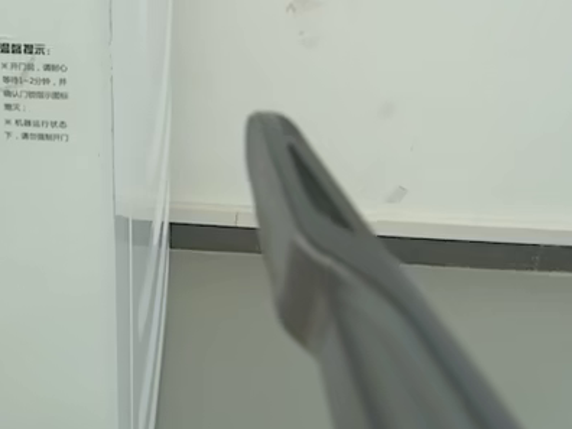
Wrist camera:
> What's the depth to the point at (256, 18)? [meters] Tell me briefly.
0.91 metres, roughly.
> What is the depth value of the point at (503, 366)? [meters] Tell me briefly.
Maybe 0.94 metres.
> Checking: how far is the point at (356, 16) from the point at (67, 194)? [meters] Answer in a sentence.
That's roughly 0.67 metres.
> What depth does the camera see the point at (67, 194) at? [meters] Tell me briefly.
Roughly 0.32 metres.
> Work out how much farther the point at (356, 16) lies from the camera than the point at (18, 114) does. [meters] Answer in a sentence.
Depth difference is 0.62 metres.
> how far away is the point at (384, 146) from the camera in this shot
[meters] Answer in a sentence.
It's roughly 1.00 metres from the lens.
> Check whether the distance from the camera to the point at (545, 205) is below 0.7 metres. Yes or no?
No
